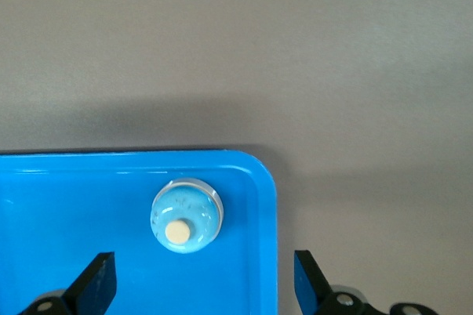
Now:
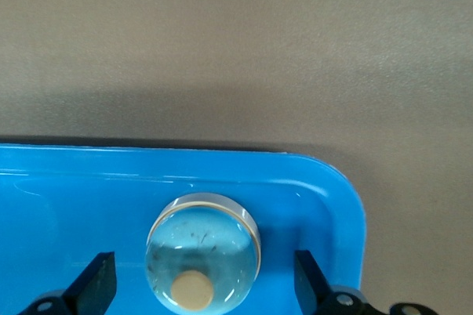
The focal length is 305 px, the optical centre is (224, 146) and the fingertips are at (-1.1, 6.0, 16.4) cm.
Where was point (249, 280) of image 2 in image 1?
[214, 227]
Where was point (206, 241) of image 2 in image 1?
[184, 203]
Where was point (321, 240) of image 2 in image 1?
[255, 202]
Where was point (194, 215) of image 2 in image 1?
[178, 190]
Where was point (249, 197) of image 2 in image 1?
[213, 178]
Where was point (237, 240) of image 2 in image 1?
[203, 202]
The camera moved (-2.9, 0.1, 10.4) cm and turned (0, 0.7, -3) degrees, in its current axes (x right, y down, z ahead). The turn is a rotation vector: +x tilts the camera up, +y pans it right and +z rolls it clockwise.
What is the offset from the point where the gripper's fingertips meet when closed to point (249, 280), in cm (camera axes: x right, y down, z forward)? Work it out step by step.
In image 1: (214, 227)
Lens distortion: small
With the camera's turn undone = (214, 227) rotated by (0, -0.7, 3) degrees = (206, 226)
Parallax in y = 226 - 280 = -54 px
Pixels from centre = 226 - 146 = 80 px
Depth = (focal length × move down - pixels from centre × move ahead) / parallax = (305 × 0.1 - 80 × 10.4) / (-54) = (30.5 - 832) / (-54) = -801.5 / (-54) = 14.8 cm
Right of the camera = (x - centre x) × depth / focal length = (249 - 224) × 14.8 / 305 = 1.2 cm
Down from the camera = (y - centre y) × depth / focal length = (280 - 146) × 14.8 / 305 = 6.5 cm
Offset = (right, down, depth) - fingertips = (1.2, 6.5, 14.8) - (-1.1, 6.0, 16.4) = (2.3, 0.5, -1.6) cm
Between the fingers? maybe
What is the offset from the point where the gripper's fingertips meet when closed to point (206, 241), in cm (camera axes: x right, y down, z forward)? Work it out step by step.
In image 1: (184, 203)
Lens distortion: small
With the camera's turn undone = (184, 203) rotated by (0, -0.7, 3) degrees = (177, 201)
Parallax in y = 201 - 241 = -40 px
Pixels from centre = 201 - 146 = 55 px
Depth = (focal length × move down - pixels from centre × move ahead) / parallax = (305 × 0.1 - 55 × 10.4) / (-40) = (30.5 - 572) / (-40) = -541.5 / (-40) = 13.5 cm
Right of the camera = (x - centre x) × depth / focal length = (206 - 224) × 13.5 / 305 = -0.8 cm
Down from the camera = (y - centre y) × depth / focal length = (241 - 146) × 13.5 / 305 = 4.2 cm
Offset = (right, down, depth) - fingertips = (-0.8, 4.2, 13.5) - (-1.1, 6.0, 16.4) = (0.3, -1.8, -2.9) cm
Between the fingers? no
